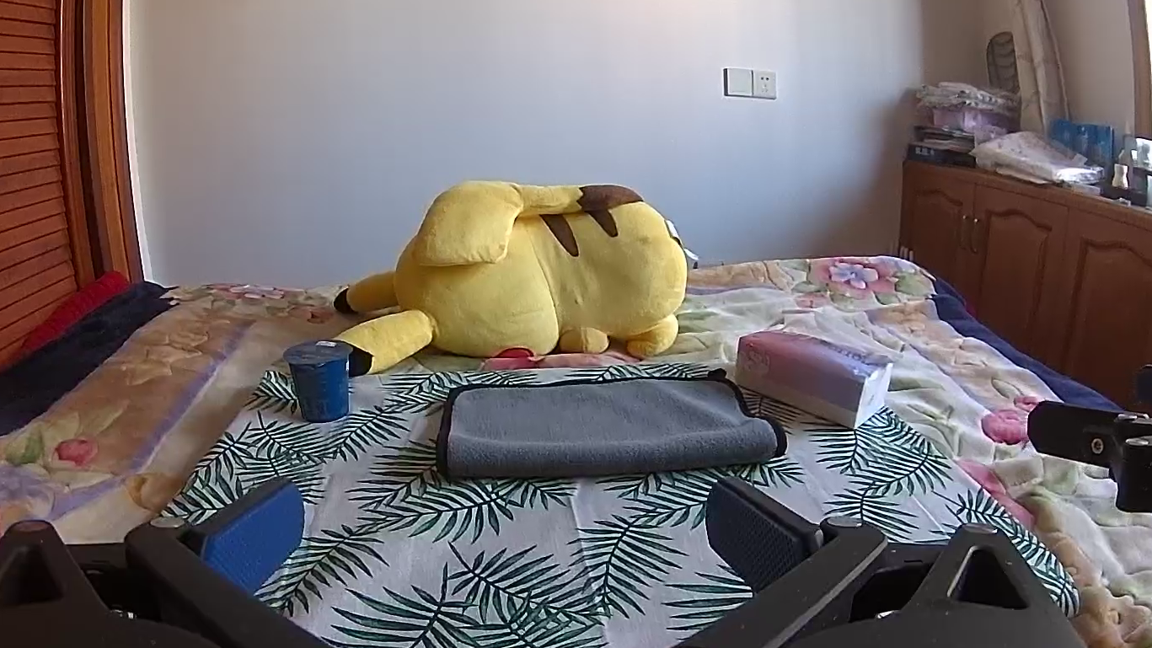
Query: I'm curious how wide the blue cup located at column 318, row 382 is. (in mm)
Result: 59 millimeters.
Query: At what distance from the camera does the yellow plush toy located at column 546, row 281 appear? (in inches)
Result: 31.6 inches.
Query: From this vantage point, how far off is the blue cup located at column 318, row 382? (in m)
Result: 0.583 meters.
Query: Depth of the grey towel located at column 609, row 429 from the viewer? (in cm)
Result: 55.5 centimeters.
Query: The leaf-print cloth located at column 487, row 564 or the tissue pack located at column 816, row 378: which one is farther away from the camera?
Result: The tissue pack.
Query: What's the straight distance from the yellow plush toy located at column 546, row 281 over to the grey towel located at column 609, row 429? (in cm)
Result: 29.4 centimeters.
